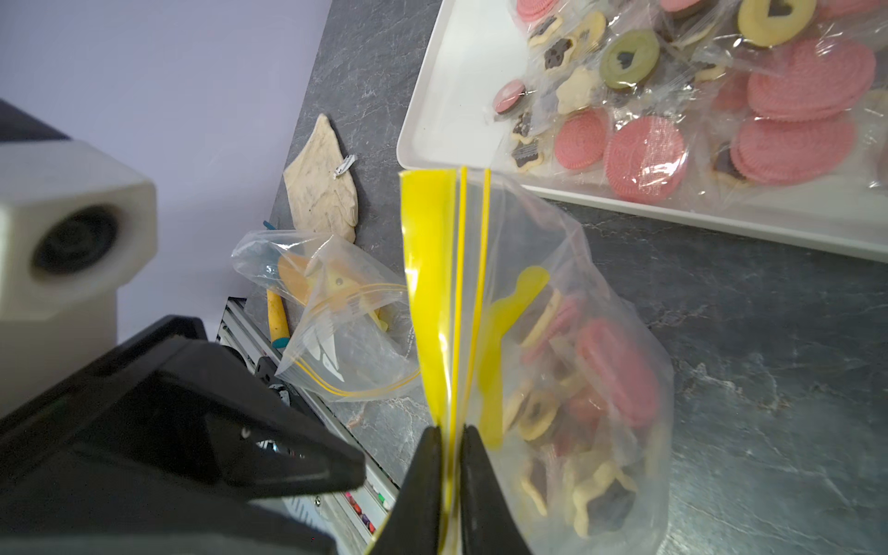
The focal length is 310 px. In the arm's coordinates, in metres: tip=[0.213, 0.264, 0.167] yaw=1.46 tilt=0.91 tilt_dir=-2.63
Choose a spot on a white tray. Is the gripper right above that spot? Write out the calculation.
White tray: pixel (806, 209)
Where the gripper would land: (584, 393)
Offset right in the image ≈ 0.120 m
Offset up in the image ≈ 0.094 m
Image right, in the arm's axes = (cos(yaw), sin(yaw)) = (cos(1.46), sin(1.46)) = (0.111, 0.994)
Image up, in the arm's axes = (-sin(yaw), cos(yaw)) = (-0.994, 0.111)
Move = offset right * image right + offset up * image up = 0.120 * (0.111, 0.994) + 0.094 * (-0.994, 0.111) = (-0.080, 0.130) m
Target = tip + move = (0.213, 0.264) + (-0.080, 0.130) = (0.133, 0.394) m
Length of the move = sqrt((-0.080)^2 + 0.130^2) = 0.153 m
Lined up (within 0.02 m)? 0.153 >= 0.02, so no
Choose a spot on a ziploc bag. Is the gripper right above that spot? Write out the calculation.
Ziploc bag: pixel (377, 366)
Where the gripper would land: (584, 393)
Offset right in the image ≈ -0.209 m
Offset up in the image ≈ 0.010 m
Image right, in the arm's axes = (cos(yaw), sin(yaw)) = (cos(1.46), sin(1.46)) = (0.111, 0.994)
Image up, in the arm's axes = (-sin(yaw), cos(yaw)) = (-0.994, 0.111)
Move = offset right * image right + offset up * image up = -0.209 * (0.111, 0.994) + 0.010 * (-0.994, 0.111) = (-0.033, -0.207) m
Target = tip + move = (0.213, 0.264) + (-0.033, -0.207) = (0.180, 0.057) m
Length of the move = sqrt((-0.033)^2 + (-0.207)^2) = 0.210 m
Lined up (within 0.02 m)? 0.210 >= 0.02, so no
